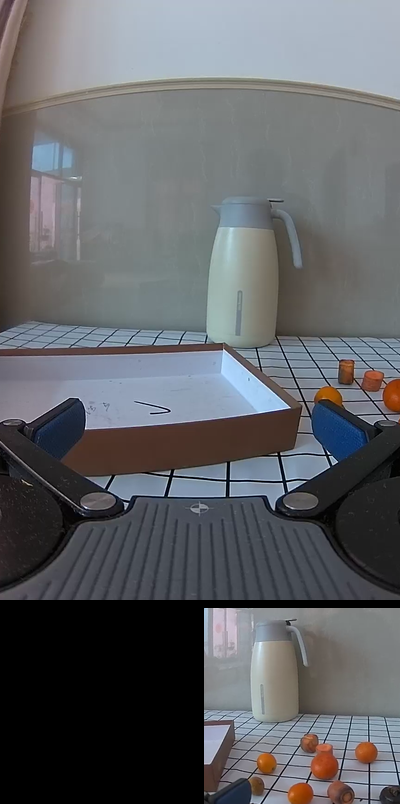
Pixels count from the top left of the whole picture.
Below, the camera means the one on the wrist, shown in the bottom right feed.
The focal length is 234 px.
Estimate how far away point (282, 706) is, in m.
0.606
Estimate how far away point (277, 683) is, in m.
0.584
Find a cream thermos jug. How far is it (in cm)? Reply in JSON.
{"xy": [274, 672], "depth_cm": 57.5}
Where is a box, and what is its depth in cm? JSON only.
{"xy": [221, 765], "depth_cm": 36.1}
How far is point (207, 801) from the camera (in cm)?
8.4
